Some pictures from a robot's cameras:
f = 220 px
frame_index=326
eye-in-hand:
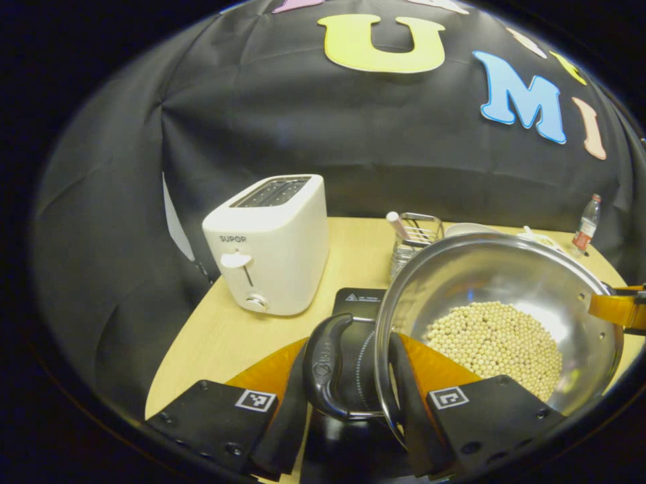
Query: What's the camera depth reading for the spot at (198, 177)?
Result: About 19.6 inches.
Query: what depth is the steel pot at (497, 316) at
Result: About 6.3 inches.
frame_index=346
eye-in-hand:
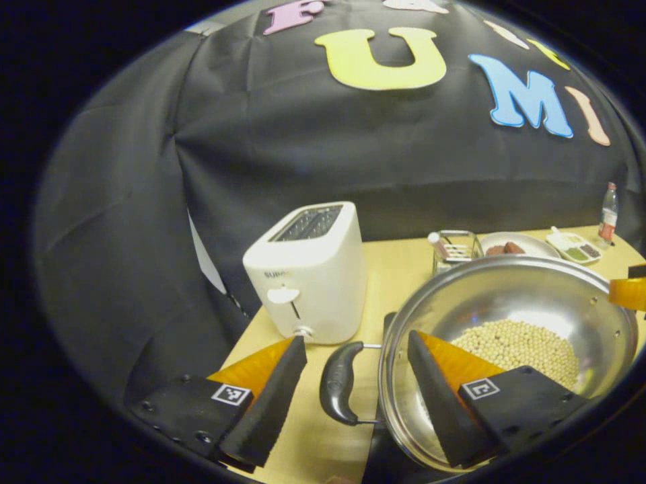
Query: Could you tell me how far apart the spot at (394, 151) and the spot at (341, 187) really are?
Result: About 5.6 inches.
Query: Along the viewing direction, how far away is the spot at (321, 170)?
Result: About 17.3 inches.
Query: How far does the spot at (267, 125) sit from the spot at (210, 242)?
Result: About 15.6 inches.
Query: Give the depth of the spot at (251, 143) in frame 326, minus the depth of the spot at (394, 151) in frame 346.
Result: 2.3 inches.
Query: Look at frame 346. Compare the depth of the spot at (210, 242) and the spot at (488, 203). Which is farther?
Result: The spot at (210, 242).
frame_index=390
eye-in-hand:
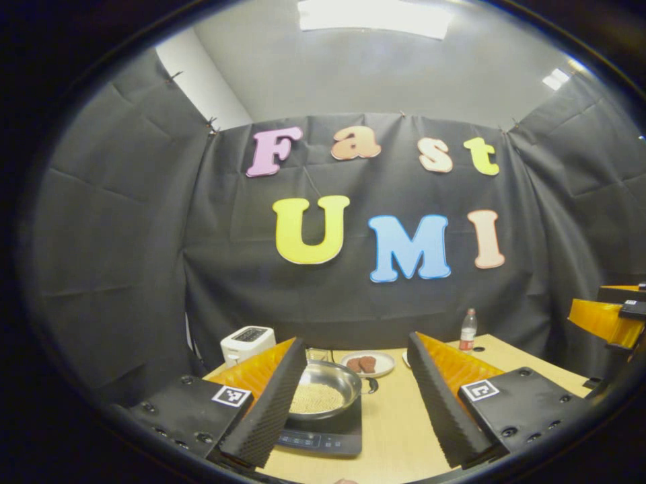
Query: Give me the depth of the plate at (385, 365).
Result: About 21.0 inches.
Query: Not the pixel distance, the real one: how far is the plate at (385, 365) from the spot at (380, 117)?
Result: About 44.7 inches.
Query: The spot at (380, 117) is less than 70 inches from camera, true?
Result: Yes.
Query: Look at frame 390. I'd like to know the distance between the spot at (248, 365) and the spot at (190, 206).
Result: About 37.9 inches.
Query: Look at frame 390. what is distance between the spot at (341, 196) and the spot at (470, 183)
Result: About 21.7 inches.
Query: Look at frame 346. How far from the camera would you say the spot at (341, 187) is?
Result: About 17.5 inches.
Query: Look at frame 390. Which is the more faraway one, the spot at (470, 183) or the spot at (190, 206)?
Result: The spot at (190, 206).
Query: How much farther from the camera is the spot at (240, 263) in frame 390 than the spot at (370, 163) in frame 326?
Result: 15.5 inches.
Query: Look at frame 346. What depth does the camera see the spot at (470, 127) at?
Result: About 11.8 inches.
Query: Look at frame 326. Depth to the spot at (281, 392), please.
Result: About 2.8 inches.
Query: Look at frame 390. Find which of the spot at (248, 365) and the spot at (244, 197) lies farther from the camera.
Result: The spot at (244, 197).
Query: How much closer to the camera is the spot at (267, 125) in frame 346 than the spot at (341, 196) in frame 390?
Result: 15.3 inches.
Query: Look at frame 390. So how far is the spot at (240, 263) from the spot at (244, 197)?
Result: About 12.0 inches.
